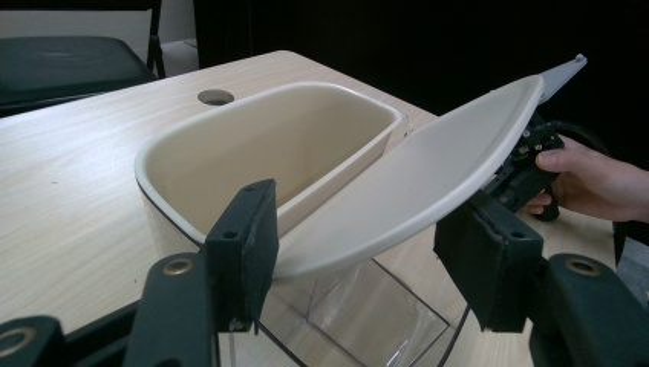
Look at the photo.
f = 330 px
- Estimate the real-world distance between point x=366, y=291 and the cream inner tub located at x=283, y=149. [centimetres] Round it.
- 13 centimetres.
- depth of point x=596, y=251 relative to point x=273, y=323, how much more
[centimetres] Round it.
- 13 centimetres.
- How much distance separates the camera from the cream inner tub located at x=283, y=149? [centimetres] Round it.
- 23 centimetres.
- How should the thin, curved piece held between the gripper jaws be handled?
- Grip gently and avoid bending it
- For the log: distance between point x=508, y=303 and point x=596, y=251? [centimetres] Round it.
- 39 centimetres.
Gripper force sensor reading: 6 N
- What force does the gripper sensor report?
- The gripper sensor reports a force of 6 N.
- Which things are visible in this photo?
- The photo shows a cream tub, a pale curved panel, clear plastic beneath them, black gripper jaws, a hand holding a dark device, a light wooden table and part of a dark chair.
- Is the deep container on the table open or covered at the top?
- Open at the top
